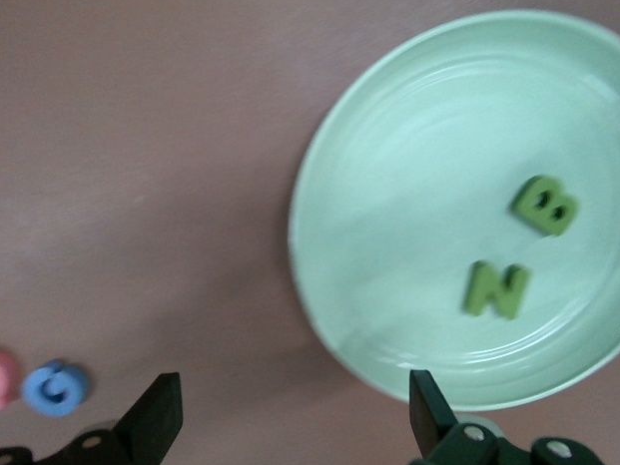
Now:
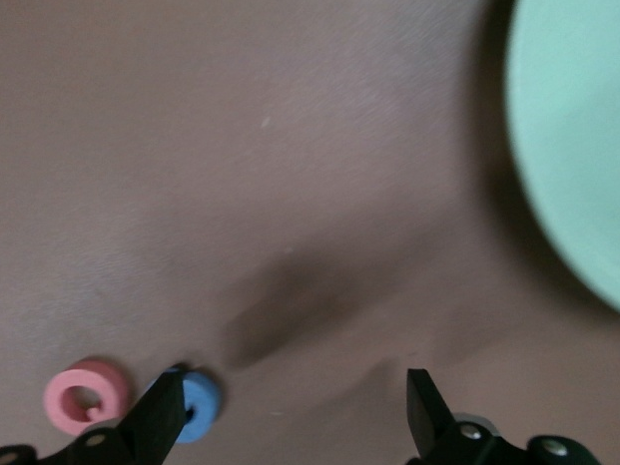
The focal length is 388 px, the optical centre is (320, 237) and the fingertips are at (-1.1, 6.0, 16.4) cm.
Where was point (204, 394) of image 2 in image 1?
[75, 382]
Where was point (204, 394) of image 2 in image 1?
[75, 382]
